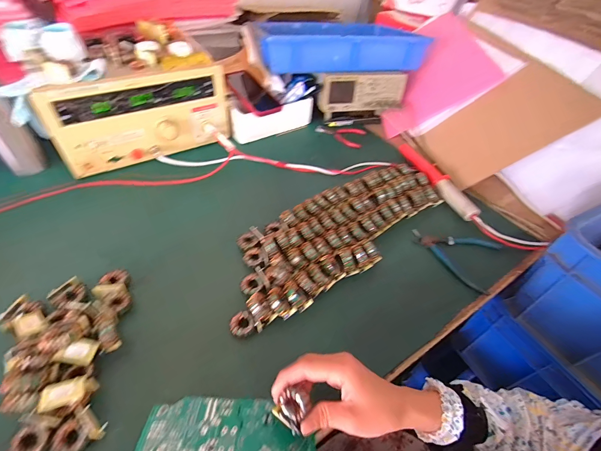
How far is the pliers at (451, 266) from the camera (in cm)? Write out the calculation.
Opposite edges: (412, 229), (487, 293)
Real size across the view ≈ 17.5 cm
Apparent size = √((487 - 412)² + (293 - 229)²) = 99 px
Focal length ≈ 300 px
Depth = focal length × real size / apparent size = 300 × 17.5 / 99 = 53.0 cm
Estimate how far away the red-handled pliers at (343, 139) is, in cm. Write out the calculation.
Opposite edges: (317, 126), (364, 135)
Real size across the view ≈ 12.6 cm
Apparent size = √((364 - 317)² + (135 - 126)²) = 48 px
Depth = focal length × real size / apparent size = 300 × 12.6 / 48 = 78.8 cm
